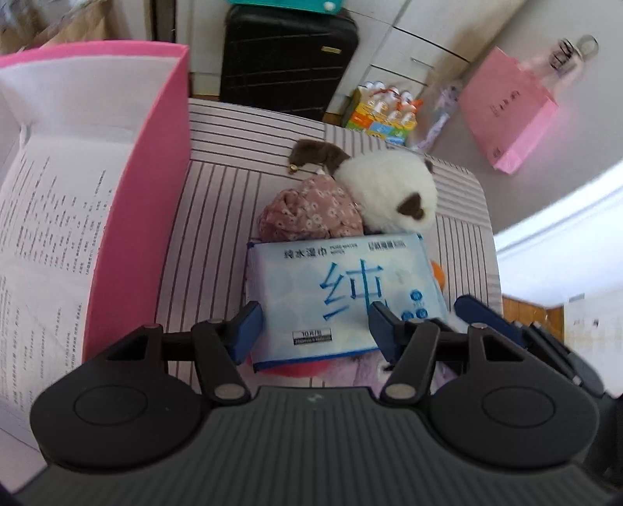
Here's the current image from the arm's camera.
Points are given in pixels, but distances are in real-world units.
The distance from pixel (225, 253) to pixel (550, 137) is 788 mm.
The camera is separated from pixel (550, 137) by 522 mm.
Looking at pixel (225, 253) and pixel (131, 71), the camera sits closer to pixel (131, 71).
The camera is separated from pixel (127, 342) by 78 mm.
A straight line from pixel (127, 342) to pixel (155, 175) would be 95 mm long.
